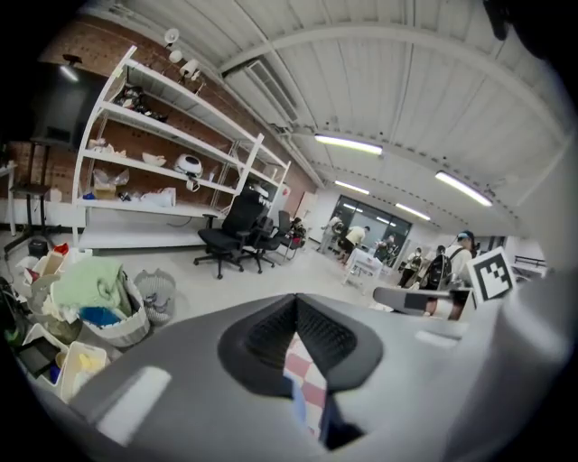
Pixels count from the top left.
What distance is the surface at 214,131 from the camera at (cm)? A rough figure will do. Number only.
171

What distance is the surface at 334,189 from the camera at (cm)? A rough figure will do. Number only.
563

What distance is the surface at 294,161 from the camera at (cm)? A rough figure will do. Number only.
396

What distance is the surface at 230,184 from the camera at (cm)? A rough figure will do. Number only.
241

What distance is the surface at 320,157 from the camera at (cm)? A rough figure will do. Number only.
385

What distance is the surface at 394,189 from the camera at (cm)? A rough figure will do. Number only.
341

